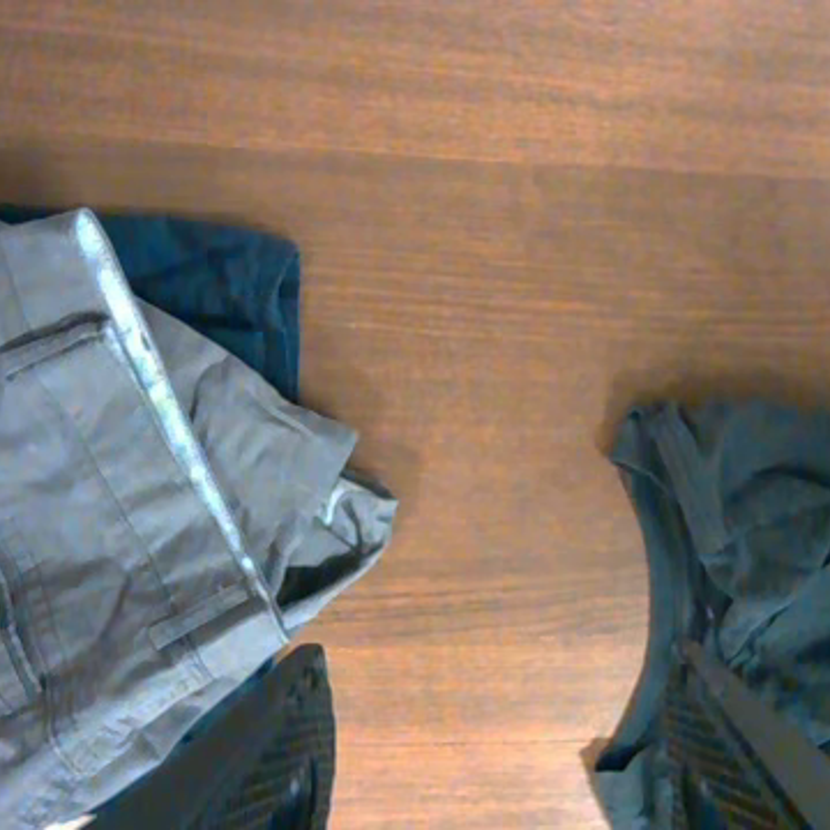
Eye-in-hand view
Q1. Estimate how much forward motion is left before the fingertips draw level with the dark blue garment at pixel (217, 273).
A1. 12.7 in

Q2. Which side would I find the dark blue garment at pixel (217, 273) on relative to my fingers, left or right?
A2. left

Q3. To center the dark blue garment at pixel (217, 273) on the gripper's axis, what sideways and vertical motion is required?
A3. 6.1 in left / 1.4 in down

